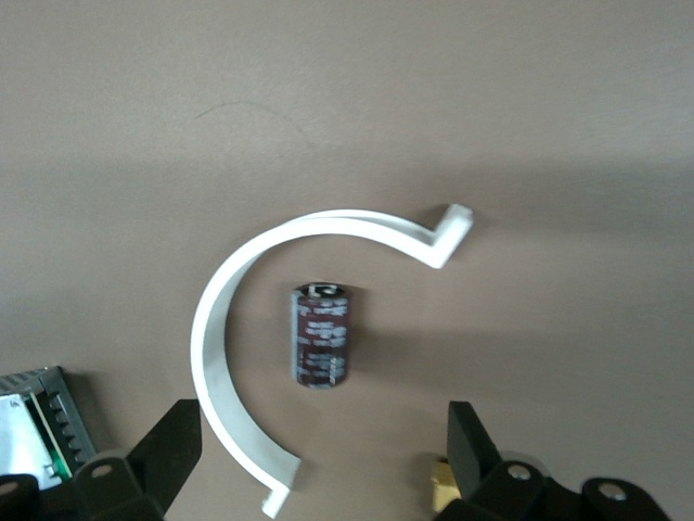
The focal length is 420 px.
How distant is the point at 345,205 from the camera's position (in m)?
0.209

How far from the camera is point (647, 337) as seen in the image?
19.9cm

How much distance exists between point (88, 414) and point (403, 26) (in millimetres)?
294

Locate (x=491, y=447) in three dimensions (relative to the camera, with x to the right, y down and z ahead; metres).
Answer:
(0.040, 0.052, 0.118)

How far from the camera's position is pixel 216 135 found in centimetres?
21.2

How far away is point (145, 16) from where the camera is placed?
203 millimetres

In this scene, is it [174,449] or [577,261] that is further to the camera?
[577,261]

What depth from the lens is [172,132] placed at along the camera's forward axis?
215 mm

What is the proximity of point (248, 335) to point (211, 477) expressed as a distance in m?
0.105

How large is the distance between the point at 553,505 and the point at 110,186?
24.3 centimetres

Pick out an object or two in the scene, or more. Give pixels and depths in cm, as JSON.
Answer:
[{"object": "white clip", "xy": [221, 359], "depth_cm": 23.8}]

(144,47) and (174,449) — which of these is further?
(144,47)

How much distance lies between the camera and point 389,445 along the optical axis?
0.781 feet

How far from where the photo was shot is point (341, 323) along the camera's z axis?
19.9 cm

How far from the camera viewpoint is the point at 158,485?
0.119 metres

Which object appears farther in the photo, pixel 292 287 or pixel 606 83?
pixel 292 287

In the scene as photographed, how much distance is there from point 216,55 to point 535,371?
0.730ft

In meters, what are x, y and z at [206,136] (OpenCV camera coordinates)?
(-0.073, -0.066, 0.213)
